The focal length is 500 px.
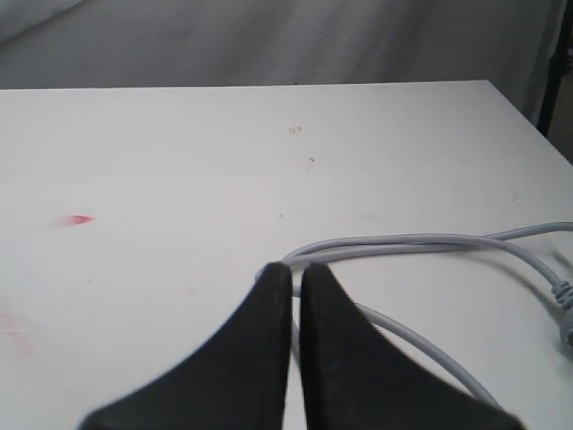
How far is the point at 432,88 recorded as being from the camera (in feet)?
2.18

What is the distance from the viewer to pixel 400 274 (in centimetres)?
38.0

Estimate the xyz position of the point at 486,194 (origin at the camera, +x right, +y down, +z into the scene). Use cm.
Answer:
(18.6, -1.9, 46.2)

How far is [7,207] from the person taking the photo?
44.0cm

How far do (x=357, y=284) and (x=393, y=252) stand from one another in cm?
4.8

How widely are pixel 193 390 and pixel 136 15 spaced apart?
0.92 meters

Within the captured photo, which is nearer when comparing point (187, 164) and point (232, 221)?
point (232, 221)

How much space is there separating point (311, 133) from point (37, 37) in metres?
0.61

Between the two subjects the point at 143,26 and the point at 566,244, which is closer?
the point at 566,244

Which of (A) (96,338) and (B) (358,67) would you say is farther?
(B) (358,67)

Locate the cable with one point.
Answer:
(442, 241)

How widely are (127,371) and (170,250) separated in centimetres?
11.0

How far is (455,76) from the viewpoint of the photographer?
0.98 meters

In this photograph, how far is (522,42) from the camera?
36.72 inches

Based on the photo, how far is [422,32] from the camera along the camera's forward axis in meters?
0.92

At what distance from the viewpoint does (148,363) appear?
1.027 ft

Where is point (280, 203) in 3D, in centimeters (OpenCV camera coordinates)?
(-0.5, -1.1, 44.9)

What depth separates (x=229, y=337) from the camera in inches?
3.23
